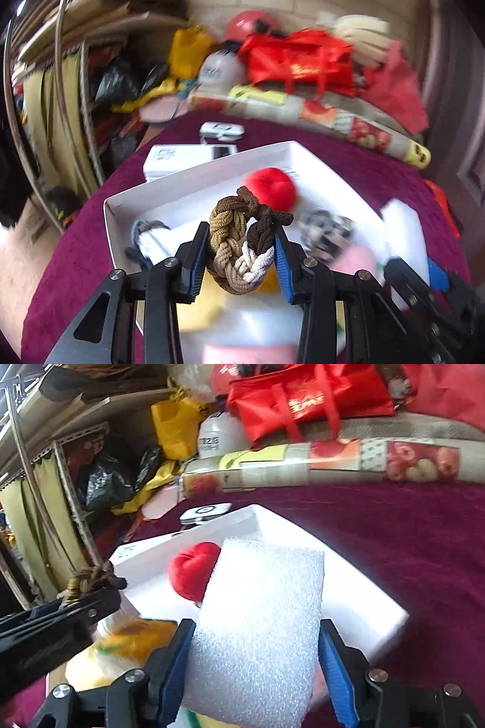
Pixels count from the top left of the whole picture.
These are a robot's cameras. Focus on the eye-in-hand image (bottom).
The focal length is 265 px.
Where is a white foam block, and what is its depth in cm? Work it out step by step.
Location: (259, 631)
Endpoints: (196, 622), (318, 646)
Size in the image = √((318 − 196)² + (646 − 622)²) = 124 px
Physical size ≈ 5.4 cm
Depth = focal length × physical size ÷ size in the image = 265 × 5.4 ÷ 124 = 11.5 cm
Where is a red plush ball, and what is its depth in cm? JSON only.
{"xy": [192, 572], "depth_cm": 25.4}
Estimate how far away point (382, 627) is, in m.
0.190
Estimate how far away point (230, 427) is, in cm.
72.7
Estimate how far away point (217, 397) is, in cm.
74.1
